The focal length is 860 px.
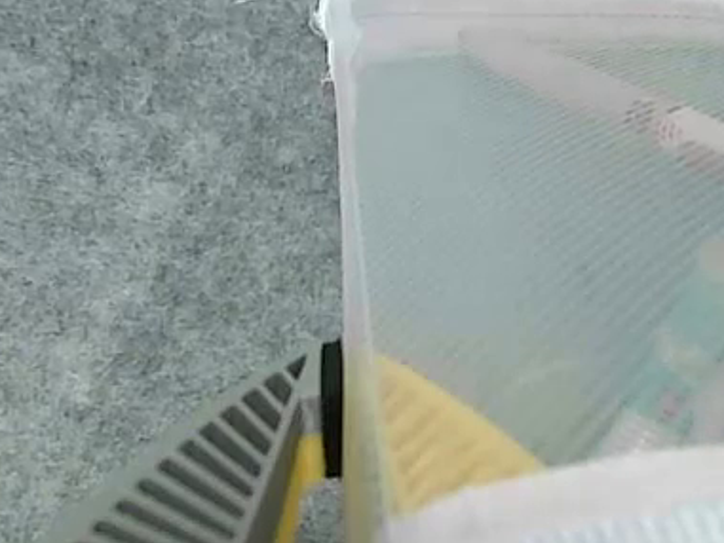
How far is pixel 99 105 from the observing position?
0.754 ft

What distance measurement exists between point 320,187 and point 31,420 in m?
0.109

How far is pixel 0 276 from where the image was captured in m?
0.236

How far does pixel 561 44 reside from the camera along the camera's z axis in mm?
185

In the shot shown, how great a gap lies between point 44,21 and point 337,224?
0.311 ft

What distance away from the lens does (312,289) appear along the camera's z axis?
23.8cm

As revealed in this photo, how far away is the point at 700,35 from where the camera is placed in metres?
0.183

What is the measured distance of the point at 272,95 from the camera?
229mm

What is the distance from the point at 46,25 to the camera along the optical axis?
9.06 inches

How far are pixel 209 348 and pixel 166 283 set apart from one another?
2.2 cm

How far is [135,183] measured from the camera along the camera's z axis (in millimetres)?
227

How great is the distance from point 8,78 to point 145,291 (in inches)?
2.64

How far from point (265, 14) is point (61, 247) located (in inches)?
3.25

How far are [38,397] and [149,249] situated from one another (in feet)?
0.185

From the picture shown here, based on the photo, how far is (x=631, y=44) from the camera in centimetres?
18.4

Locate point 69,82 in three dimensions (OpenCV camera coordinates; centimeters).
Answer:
(-7.8, -5.1, 23.1)

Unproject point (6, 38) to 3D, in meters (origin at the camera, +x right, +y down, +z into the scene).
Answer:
(-0.095, -0.062, 0.230)

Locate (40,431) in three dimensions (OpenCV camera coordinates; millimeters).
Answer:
(-92, 46, 253)
